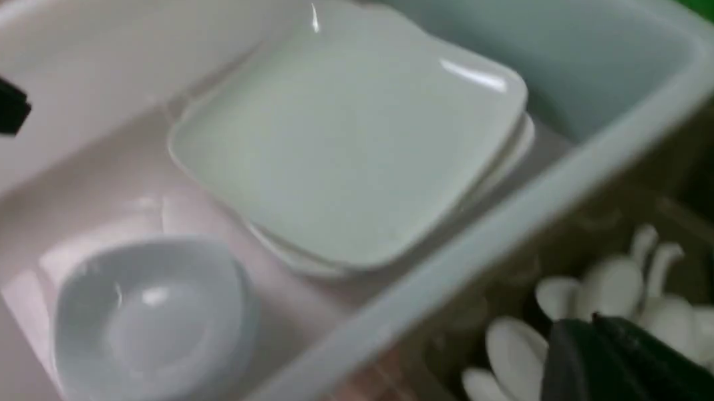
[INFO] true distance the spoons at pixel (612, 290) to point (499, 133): 140 mm
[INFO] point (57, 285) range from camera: 474 mm
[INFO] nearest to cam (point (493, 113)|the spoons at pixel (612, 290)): the spoons at pixel (612, 290)
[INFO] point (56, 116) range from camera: 546 mm
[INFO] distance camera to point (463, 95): 489 mm
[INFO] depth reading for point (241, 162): 484 mm
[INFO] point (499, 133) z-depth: 448 mm
